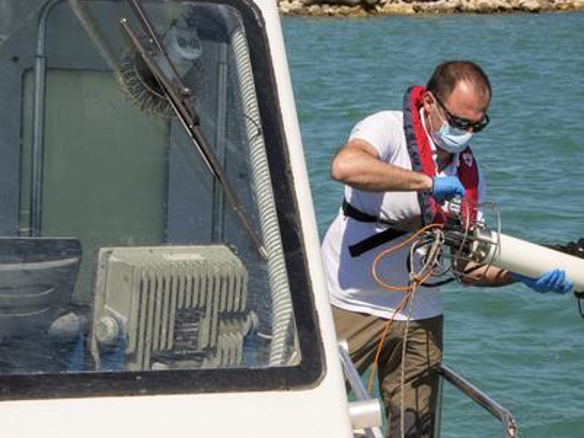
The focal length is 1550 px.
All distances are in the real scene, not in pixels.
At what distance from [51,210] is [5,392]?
0.51 meters

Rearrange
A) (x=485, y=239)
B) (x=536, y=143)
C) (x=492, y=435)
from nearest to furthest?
(x=485, y=239)
(x=492, y=435)
(x=536, y=143)

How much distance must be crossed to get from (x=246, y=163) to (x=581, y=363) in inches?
304

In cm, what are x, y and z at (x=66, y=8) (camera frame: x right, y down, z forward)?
(-45, -42, 309)

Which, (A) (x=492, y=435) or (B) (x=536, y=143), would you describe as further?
(B) (x=536, y=143)

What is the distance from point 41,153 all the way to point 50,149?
2cm

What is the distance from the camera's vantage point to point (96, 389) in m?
2.79

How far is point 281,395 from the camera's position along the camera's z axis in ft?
9.54

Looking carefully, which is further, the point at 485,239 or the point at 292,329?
the point at 485,239

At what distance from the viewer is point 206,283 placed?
3.05 metres

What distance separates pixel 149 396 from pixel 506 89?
26978 millimetres

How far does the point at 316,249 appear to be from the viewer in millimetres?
3071

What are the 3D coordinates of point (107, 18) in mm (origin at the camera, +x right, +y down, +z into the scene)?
(-374, -406, 3117)

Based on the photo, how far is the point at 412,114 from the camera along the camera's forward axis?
498 cm

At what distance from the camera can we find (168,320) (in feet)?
9.82

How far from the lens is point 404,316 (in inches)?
200

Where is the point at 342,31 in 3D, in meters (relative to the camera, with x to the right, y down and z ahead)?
(1.67, -6.15, 50.64)

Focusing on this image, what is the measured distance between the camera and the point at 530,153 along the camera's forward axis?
20.0 meters

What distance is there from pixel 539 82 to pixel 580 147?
10592 mm

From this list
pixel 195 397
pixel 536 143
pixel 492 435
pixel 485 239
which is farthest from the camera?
pixel 536 143

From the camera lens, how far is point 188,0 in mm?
3190

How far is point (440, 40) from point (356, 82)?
17866 mm
